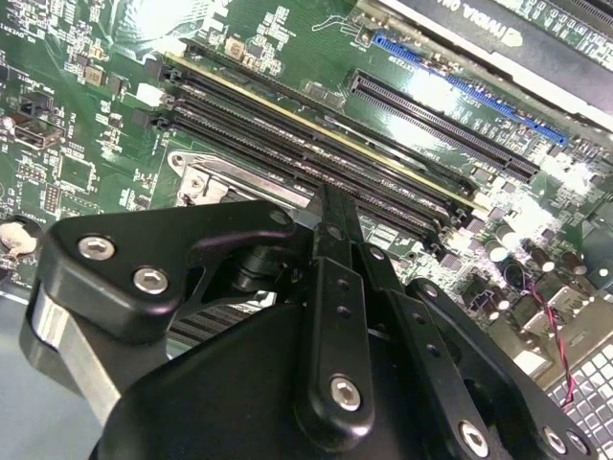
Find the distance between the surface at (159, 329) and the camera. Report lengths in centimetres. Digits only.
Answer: 7.2
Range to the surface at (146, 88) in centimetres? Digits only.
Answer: 15.0
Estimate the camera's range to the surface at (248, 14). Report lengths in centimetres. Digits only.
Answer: 15.2
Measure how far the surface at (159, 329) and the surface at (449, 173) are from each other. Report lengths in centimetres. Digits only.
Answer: 14.7
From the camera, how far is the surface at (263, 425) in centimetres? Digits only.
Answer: 6.1
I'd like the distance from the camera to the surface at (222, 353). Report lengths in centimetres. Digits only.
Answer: 7.0
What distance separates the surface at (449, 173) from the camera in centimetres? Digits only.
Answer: 17.5
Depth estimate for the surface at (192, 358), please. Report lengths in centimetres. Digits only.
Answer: 6.7
